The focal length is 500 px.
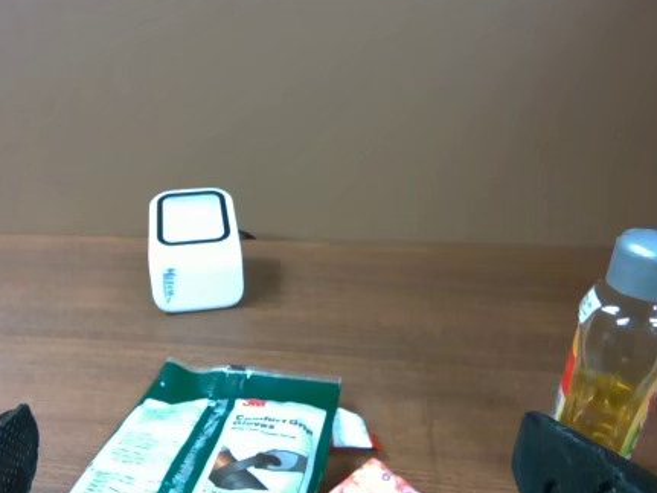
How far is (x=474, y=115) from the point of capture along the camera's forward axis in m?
0.57

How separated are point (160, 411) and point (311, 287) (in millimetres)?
239

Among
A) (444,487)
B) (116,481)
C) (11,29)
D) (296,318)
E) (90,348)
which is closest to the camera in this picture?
(116,481)

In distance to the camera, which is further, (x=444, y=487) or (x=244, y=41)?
(x=244, y=41)

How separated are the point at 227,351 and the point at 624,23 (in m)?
0.51

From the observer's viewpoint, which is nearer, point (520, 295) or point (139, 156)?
point (520, 295)

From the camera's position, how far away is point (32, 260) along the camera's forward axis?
0.56 metres

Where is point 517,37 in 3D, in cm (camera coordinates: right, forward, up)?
(19.5, 53.8, 21.7)

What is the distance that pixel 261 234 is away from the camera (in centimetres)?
64.2

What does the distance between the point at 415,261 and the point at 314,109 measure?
211 millimetres

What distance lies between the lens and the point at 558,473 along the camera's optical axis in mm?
84

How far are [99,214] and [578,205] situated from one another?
23.57 inches

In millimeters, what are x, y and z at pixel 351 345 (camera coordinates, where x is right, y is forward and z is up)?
(19, 435, -86)

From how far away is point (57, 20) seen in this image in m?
0.52

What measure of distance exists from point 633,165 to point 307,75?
38.5cm

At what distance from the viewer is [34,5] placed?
516mm

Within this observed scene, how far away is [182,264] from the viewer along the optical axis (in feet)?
1.49

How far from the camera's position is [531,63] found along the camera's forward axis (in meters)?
0.55

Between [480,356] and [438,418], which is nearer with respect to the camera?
[438,418]

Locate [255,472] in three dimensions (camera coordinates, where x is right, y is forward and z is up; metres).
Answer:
(-0.039, 0.258, -0.120)

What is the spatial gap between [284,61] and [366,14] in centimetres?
9.9

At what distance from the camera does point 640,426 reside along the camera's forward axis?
0.27 meters

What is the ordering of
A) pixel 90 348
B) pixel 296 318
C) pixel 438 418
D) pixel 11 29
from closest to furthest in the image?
pixel 438 418 → pixel 90 348 → pixel 296 318 → pixel 11 29
